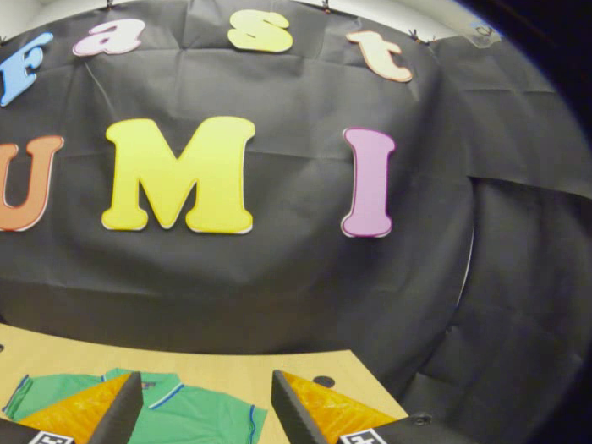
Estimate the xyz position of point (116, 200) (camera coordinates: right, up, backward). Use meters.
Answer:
(-0.404, 0.071, -0.526)

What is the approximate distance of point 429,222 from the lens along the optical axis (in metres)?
0.74

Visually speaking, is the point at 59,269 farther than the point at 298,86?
No

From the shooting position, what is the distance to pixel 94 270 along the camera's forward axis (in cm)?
49.2

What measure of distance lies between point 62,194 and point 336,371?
2.803 ft

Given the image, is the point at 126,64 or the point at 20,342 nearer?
the point at 20,342

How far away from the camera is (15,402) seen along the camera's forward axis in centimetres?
16.5

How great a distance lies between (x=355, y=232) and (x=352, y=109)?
38.8 cm

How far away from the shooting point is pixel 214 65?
0.63 meters

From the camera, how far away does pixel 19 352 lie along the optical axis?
31.0 centimetres

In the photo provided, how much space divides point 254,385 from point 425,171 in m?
0.79

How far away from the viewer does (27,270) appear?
41.9 centimetres

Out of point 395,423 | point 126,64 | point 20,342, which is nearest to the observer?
point 395,423

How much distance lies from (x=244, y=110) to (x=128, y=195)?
0.37 m

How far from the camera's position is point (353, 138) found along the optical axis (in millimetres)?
684

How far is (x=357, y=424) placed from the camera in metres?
0.08

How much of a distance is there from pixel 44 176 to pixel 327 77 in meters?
0.84

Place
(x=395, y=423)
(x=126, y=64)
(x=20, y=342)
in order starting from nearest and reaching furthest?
(x=395, y=423) → (x=20, y=342) → (x=126, y=64)

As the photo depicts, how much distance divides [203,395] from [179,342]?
7.85 inches

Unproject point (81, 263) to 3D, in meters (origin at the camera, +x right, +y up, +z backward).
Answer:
(-0.493, -0.099, -0.483)

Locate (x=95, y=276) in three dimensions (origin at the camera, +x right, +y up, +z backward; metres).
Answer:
(-0.457, -0.135, -0.492)

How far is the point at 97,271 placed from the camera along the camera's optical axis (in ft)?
1.62

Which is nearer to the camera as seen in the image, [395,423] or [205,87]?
[395,423]
